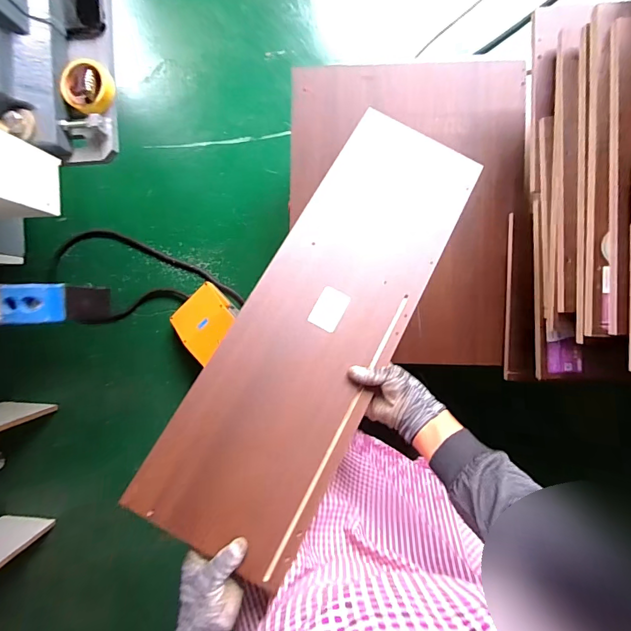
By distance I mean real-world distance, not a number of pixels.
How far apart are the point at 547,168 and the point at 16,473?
1866mm

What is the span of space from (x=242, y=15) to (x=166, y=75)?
333mm

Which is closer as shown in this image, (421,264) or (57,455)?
(421,264)

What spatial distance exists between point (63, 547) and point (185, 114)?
1.699 meters

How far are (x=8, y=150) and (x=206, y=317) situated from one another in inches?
26.84

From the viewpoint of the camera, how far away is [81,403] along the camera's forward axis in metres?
1.398

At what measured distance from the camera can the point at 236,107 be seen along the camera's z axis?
135.6cm

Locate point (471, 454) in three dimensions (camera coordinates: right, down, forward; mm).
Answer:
(185, 165, 466)

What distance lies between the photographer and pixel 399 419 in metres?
0.536

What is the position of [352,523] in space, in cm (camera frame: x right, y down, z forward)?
(5.4, 30.5, 58.0)

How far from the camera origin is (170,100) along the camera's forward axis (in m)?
1.358

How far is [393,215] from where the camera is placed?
66.9 centimetres

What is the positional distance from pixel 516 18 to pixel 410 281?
1.277 meters

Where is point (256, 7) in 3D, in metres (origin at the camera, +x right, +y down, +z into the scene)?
(-0.205, -1.064, 1.362)

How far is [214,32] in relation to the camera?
1.365 m

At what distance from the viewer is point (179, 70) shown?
1352mm

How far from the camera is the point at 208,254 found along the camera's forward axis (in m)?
1.348

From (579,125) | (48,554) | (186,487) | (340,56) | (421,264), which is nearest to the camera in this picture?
(186,487)

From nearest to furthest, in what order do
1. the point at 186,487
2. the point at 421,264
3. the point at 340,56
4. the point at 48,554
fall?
the point at 186,487
the point at 421,264
the point at 340,56
the point at 48,554

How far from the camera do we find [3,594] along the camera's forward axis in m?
1.422

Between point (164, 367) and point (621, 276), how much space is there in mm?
1311

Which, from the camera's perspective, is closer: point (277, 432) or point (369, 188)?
point (277, 432)

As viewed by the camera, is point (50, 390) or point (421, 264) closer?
point (421, 264)
